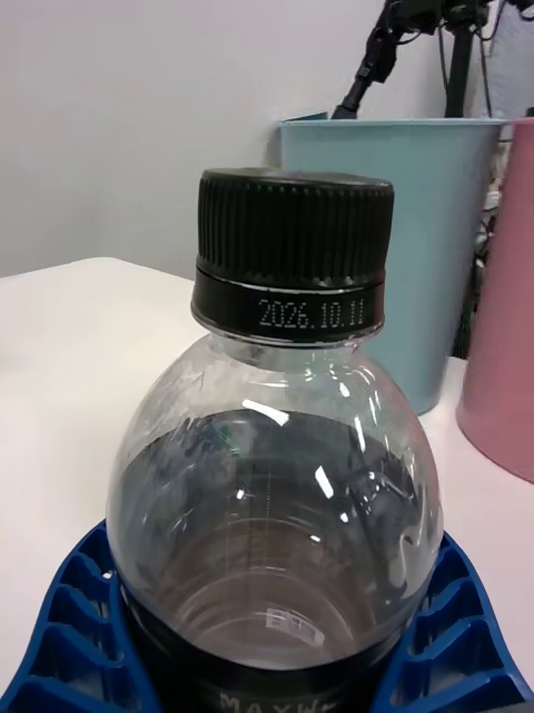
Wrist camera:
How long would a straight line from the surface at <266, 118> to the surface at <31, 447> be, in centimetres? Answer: 178.4 centimetres
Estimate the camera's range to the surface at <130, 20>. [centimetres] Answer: 124.8 centimetres
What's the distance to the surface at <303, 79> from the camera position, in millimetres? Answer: 1850 millimetres
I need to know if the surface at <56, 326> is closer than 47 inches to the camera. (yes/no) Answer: yes
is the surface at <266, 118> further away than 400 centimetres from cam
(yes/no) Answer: no
